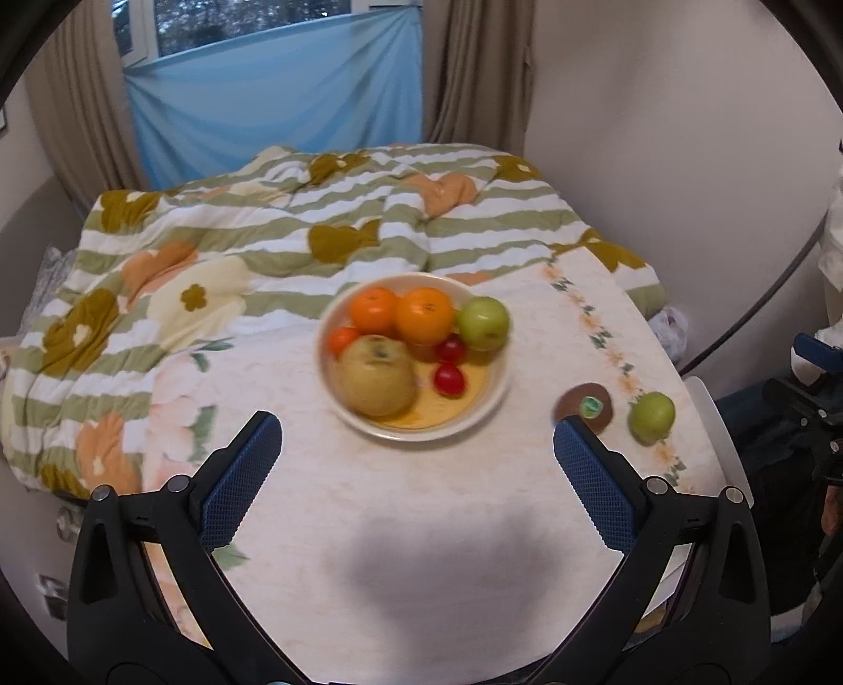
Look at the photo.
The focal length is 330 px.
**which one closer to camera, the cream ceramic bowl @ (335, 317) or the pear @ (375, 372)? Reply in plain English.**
Of the cream ceramic bowl @ (335, 317) and the pear @ (375, 372), the one in front from the camera's view is the pear.

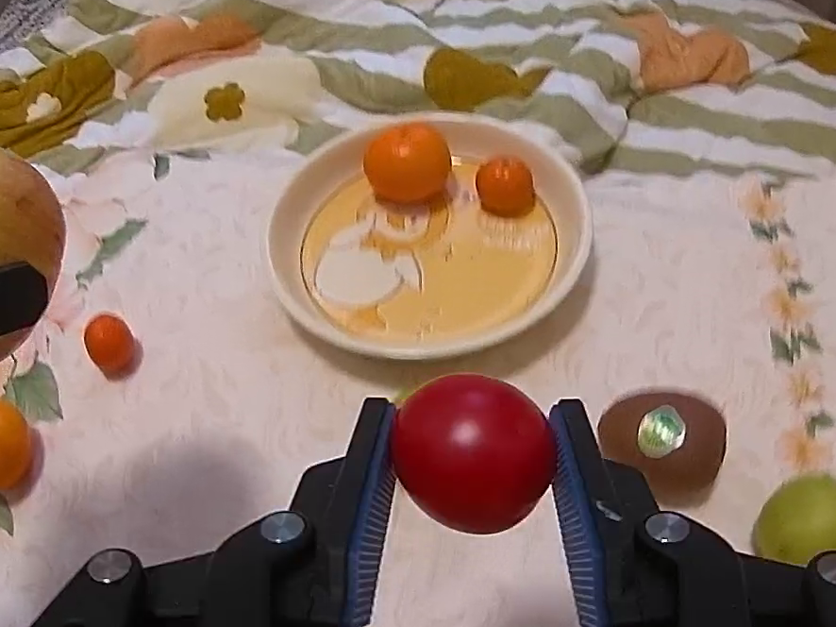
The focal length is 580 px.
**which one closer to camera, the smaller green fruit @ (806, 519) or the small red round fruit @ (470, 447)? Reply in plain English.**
Of the smaller green fruit @ (806, 519) and the small red round fruit @ (470, 447), the one in front from the camera's view is the small red round fruit.

